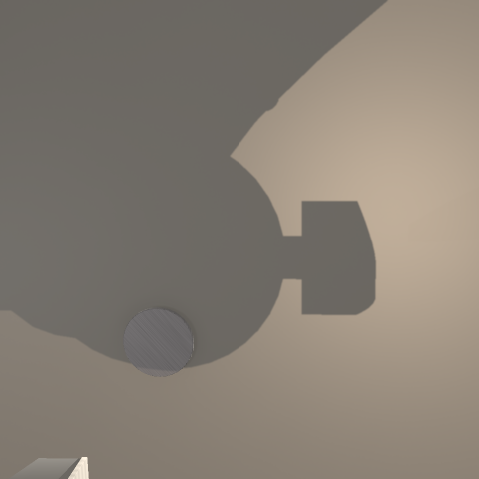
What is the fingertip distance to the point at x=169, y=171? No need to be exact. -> 124 mm
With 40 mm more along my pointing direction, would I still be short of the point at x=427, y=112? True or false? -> true
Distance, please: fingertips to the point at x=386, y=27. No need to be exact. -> 143 mm
